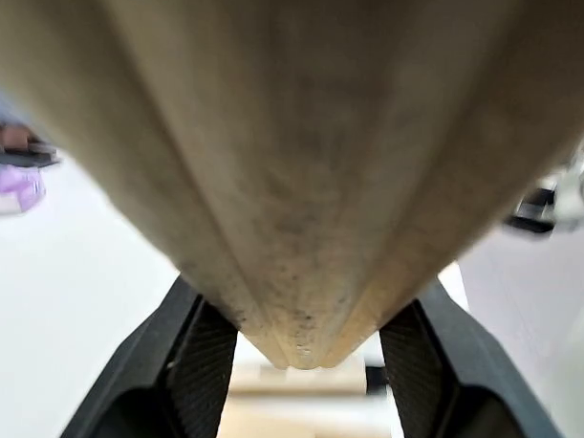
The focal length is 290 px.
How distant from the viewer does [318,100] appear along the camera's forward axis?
0.032m

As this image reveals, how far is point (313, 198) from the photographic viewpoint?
40 mm

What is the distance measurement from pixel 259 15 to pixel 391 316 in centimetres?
6.2

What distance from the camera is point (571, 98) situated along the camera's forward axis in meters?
0.032

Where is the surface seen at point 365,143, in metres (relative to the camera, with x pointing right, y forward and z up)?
(0.009, 0.035, 0.009)

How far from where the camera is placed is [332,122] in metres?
0.033

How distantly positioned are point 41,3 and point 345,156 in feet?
0.115

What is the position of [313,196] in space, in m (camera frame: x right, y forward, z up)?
(0.003, 0.040, 0.003)

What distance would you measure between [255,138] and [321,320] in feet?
0.156

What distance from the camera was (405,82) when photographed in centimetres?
3.1

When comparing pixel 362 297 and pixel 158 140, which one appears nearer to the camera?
pixel 158 140

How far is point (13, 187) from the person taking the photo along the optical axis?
22.59 inches

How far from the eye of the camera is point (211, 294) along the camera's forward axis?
0.201 ft

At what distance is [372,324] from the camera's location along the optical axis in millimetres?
68

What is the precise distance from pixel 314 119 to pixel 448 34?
15 mm

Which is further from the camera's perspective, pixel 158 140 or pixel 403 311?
pixel 403 311

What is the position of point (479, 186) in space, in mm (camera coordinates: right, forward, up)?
(25, 39, 4)

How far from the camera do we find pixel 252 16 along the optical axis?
28 millimetres

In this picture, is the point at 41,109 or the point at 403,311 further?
the point at 403,311

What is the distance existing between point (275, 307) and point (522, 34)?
0.057 metres
